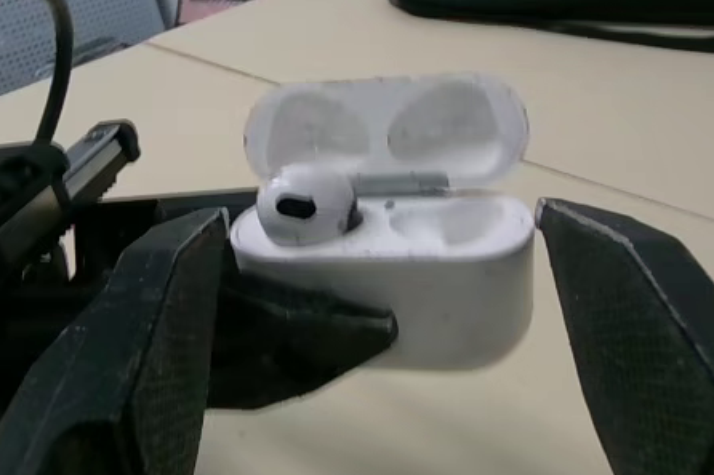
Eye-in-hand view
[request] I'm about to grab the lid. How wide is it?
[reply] To grasp the lid, the gripper must open about 2.1 centimeters.
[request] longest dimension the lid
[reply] Lengthwise, the lid comes in at around 5.5 centimeters.
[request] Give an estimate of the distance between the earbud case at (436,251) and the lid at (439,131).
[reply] distance from the earbud case at (436,251) to the lid at (439,131) is roughly 2.7 centimeters
